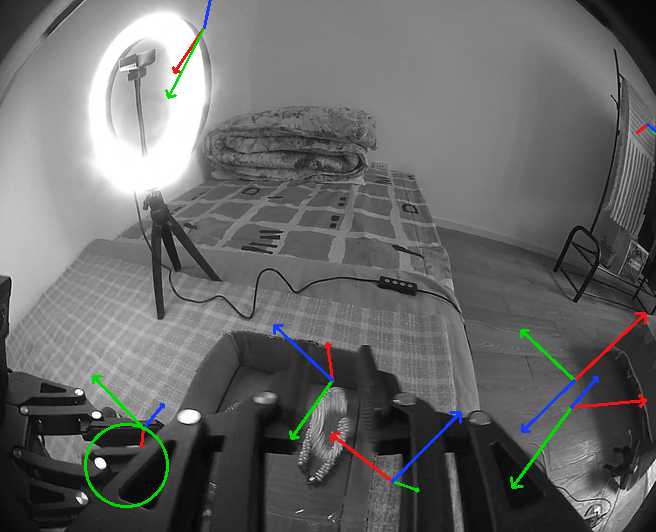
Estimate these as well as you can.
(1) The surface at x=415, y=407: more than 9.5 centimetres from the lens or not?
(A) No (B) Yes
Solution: A
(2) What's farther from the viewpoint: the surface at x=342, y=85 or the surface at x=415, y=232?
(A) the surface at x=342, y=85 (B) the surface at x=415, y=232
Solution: A
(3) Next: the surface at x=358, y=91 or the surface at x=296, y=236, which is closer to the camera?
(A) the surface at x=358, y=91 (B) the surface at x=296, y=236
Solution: B
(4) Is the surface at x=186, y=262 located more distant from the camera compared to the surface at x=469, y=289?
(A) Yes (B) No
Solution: B
